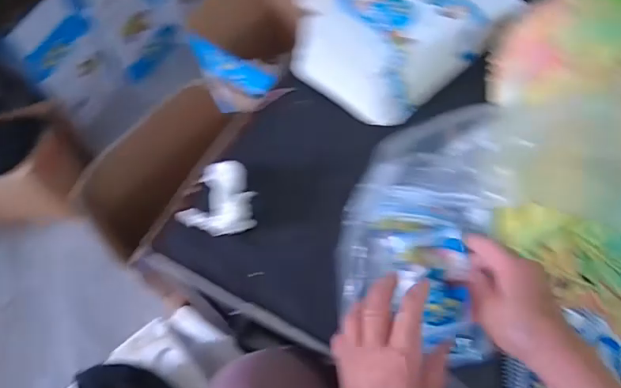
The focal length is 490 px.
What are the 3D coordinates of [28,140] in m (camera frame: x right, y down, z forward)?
(-0.728, -0.168, 1.113)

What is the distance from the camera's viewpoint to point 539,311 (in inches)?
12.77

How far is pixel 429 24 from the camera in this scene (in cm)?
59.1

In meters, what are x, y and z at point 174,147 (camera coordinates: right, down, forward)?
(-0.293, -0.105, 1.025)

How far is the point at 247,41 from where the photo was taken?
3.627ft

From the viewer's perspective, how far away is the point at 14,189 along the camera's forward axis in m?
1.170

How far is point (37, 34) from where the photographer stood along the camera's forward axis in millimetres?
1265

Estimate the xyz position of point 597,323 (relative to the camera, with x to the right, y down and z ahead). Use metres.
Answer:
(0.292, 0.118, 0.415)

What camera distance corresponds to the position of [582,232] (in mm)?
459

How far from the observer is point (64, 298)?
119.7cm

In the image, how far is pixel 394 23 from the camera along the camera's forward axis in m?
0.594

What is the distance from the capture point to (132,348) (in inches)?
27.50
